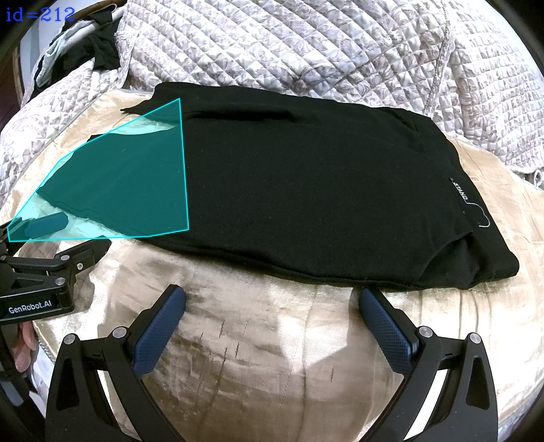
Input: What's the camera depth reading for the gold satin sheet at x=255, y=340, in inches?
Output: 3.4
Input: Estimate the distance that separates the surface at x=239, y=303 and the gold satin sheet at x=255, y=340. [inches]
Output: 0.8
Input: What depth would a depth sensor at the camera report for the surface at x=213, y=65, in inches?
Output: 13.0
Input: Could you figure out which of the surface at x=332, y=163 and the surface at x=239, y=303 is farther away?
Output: surface at x=332, y=163
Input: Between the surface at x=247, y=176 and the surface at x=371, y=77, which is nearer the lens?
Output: surface at x=247, y=176
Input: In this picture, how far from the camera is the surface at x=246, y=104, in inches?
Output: 9.0
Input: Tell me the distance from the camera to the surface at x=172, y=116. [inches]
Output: 9.7
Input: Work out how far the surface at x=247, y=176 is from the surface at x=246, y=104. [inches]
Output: 5.3
